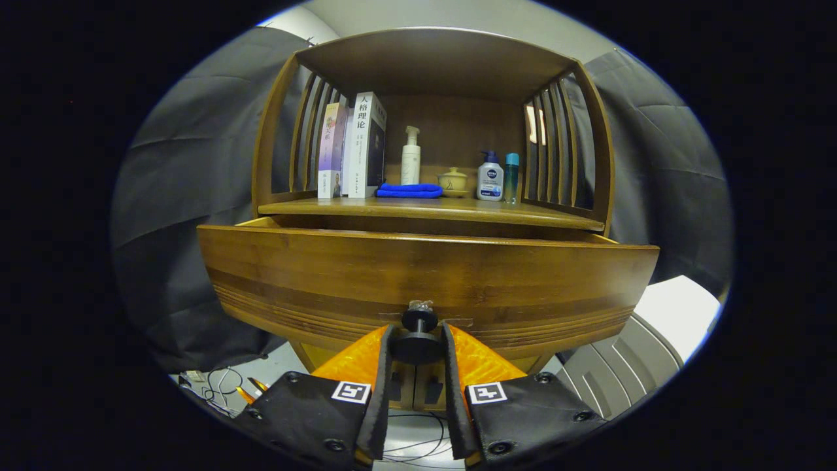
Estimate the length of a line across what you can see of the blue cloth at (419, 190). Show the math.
Actual size ≈ 12.8 cm
Opposite edges: (378, 190), (442, 191)
Apparent size = √((442 − 378)² + (191 − 190)²) = 64 px
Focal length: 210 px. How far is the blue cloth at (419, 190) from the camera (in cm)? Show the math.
Distance from the camera = focal length × actual size ÷ apparent size = 210 × 12.8 ÷ 64 = 42.0 cm
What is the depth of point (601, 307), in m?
0.152
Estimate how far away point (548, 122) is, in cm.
34.1
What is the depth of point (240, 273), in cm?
16.1
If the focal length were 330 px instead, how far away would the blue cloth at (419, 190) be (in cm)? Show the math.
Distance from the camera = focal length × actual size ÷ apparent size = 330 × 12.8 ÷ 64 = 66.0 cm
